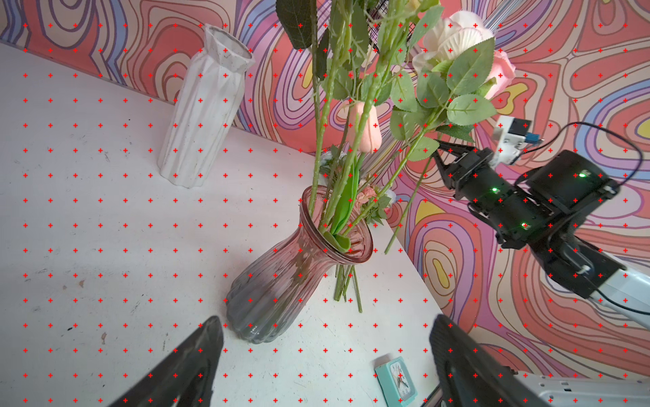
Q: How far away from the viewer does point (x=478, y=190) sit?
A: 35.7 cm
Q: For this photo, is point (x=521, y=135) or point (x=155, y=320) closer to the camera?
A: Point (x=155, y=320)
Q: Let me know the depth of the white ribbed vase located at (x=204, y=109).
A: 33.2 cm
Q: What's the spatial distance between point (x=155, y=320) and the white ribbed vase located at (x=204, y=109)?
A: 26.7 cm
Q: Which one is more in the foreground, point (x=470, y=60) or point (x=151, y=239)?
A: Point (x=470, y=60)
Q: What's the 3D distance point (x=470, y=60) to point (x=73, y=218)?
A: 50.8 cm
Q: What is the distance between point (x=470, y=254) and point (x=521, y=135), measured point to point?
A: 47.8 cm
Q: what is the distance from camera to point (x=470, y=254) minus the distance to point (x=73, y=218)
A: 44.1 cm
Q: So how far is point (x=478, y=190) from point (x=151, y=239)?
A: 49.5 cm
